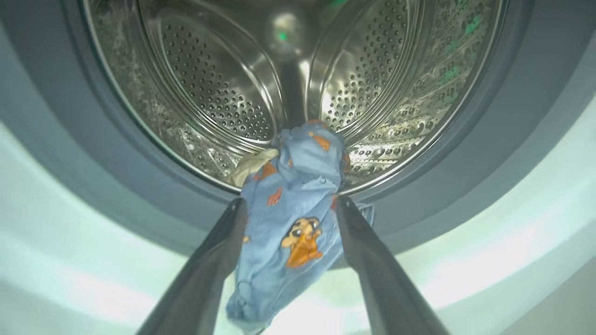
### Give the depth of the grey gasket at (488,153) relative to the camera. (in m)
0.156

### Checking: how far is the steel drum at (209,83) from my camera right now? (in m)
0.425

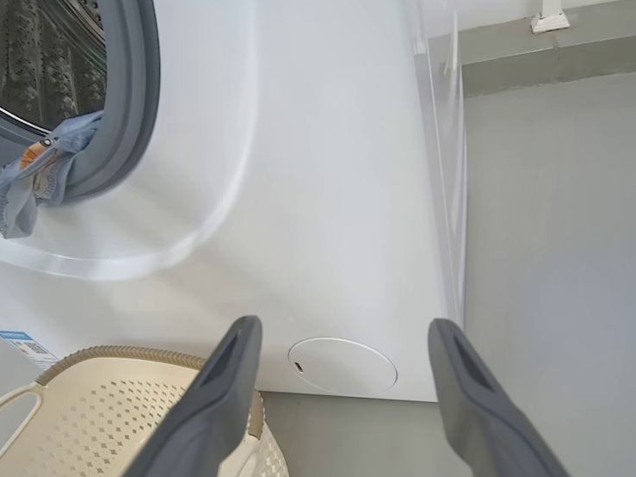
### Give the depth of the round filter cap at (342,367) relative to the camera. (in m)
0.391

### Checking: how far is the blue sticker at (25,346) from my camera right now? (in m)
0.538

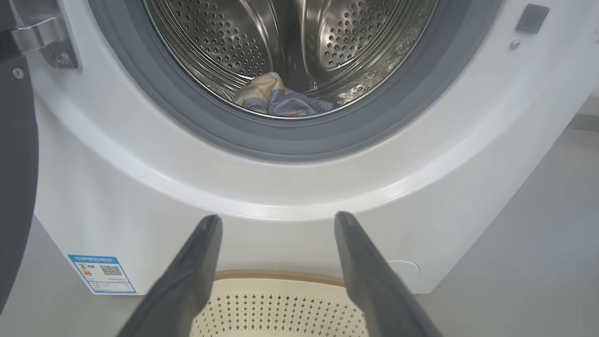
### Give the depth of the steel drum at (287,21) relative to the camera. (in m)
0.527

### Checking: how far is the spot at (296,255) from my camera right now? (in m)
0.403

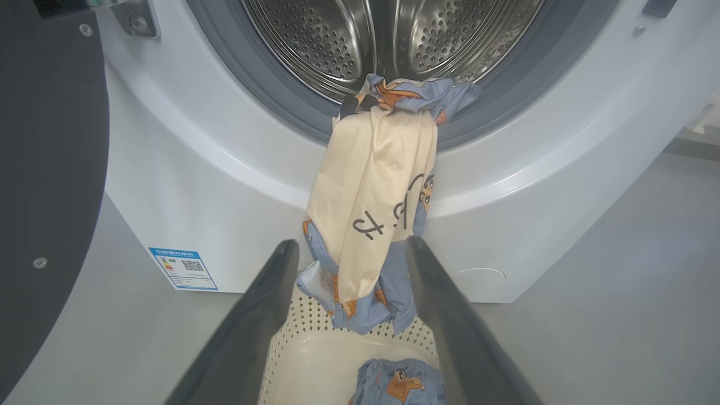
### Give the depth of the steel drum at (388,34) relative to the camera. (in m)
0.494

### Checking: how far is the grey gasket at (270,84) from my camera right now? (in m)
0.233

